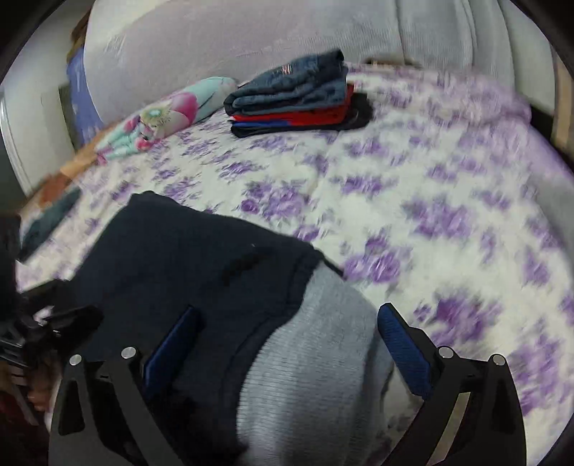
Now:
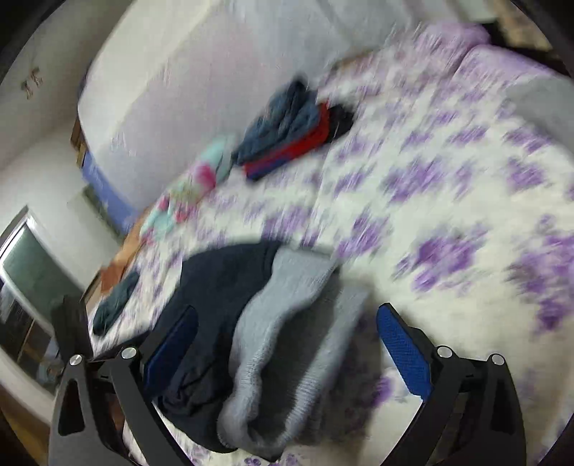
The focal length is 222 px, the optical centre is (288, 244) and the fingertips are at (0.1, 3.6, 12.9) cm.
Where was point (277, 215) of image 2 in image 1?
[264, 190]
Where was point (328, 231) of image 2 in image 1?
[331, 238]
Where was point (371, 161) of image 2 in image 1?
[390, 174]
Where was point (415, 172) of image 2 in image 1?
[440, 212]
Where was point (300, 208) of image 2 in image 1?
[296, 192]
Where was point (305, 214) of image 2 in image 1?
[301, 203]
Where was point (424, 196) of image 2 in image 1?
[450, 245]
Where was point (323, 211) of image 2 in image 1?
[325, 209]
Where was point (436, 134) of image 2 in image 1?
[462, 180]
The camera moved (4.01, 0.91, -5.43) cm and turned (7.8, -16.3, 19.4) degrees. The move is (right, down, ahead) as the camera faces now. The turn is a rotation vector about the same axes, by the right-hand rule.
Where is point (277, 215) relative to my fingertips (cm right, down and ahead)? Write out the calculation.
Same point in image 1: (264, 190)
Lens distortion: small
With the camera's turn undone = (264, 190) rotated by (-7.8, 16.3, -19.4) degrees = (315, 221)
Disparity in x = 315 - 277 = 38 px
Pixels from centre = 315 - 288 = 27 px
Depth = (focal length * move right - pixels from centre * move ahead) / disparity = (222 * 4.01 - 27 * (-5.43)) / 38 = (890.22 - (-146.61)) / 38 = 1036.83 / 38 = 27.3 cm
Right of the camera = (x - centre x) * depth / focal length = (277 - 288) * 27.3 / 222 = -1.4 cm
Down from the camera = (y - centre y) * depth / focal length = (215 - 244) * 27.3 / 222 = -3.6 cm
From the fingertips = (right, down, depth) - fingertips = (-1.4, -3.6, 27.3) - (0.1, 3.6, 12.9) = (-1.5, -7.2, 14.4) cm
Between the fingers? no
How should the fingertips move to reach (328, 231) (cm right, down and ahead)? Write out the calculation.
Same point in image 1: (331, 238)
Lens distortion: small
With the camera's turn undone = (331, 238) rotated by (-7.8, 16.3, -19.4) degrees = (402, 242)
Disparity in x = 402 - 328 = 74 px
Pixels from centre = 402 - 288 = 114 px
Depth = (focal length * move right - pixels from centre * move ahead) / disparity = (222 * 4.01 - 114 * (-5.43)) / 74 = (890.22 - (-619.02)) / 74 = 1509.24 / 74 = 20.4 cm
Right of the camera = (x - centre x) * depth / focal length = (328 - 288) * 20.4 / 222 = 3.7 cm
Down from the camera = (y - centre y) * depth / focal length = (231 - 244) * 20.4 / 222 = -1.2 cm
From the fingertips = (right, down, depth) - fingertips = (3.7, -1.2, 20.4) - (0.1, 3.6, 12.9) = (3.6, -4.8, 7.5) cm
Between the fingers? no
